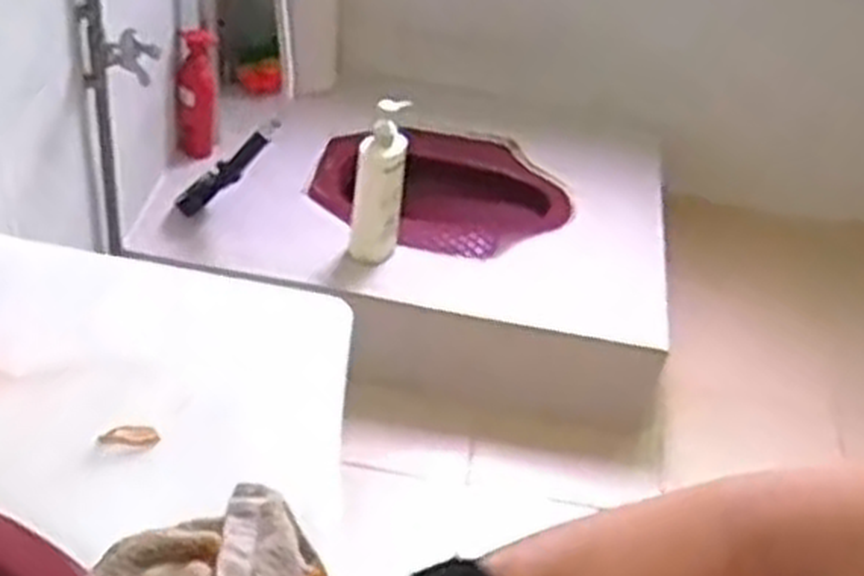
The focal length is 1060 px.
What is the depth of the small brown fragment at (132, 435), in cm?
62.9
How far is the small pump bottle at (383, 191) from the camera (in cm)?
167.3
